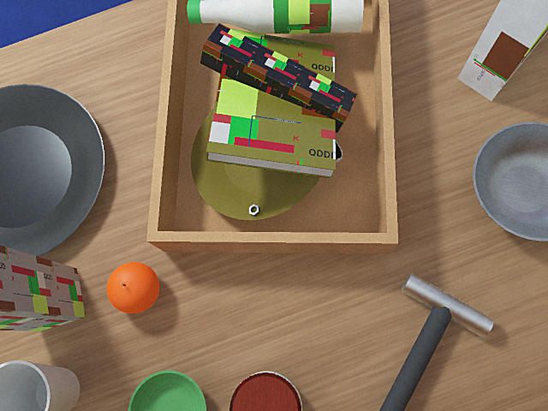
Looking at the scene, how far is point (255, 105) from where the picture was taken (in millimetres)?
616

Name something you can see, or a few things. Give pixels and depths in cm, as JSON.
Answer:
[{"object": "book", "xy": [274, 120], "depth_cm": 60.7}, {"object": "hammer", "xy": [431, 336], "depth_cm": 60.2}]

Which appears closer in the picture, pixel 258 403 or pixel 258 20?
pixel 258 403

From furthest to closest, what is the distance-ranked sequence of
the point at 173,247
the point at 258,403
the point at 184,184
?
the point at 184,184, the point at 173,247, the point at 258,403

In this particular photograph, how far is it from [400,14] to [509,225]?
0.347 m

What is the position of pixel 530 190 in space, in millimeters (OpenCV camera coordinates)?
(337, -20, 659)

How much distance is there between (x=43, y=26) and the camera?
1.138 meters

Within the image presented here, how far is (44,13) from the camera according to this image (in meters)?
1.104

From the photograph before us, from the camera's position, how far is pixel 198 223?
0.683 metres

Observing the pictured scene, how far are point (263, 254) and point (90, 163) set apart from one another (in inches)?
10.88

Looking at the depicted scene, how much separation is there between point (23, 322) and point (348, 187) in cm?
43.2

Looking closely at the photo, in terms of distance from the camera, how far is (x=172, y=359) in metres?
0.642

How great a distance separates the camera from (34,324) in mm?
603

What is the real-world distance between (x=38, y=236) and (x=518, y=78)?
27.65 inches

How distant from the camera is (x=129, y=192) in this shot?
706mm

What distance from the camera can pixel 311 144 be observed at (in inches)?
23.44

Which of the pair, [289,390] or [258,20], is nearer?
[289,390]

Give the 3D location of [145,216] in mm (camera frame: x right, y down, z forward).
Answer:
(-177, 15, 695)
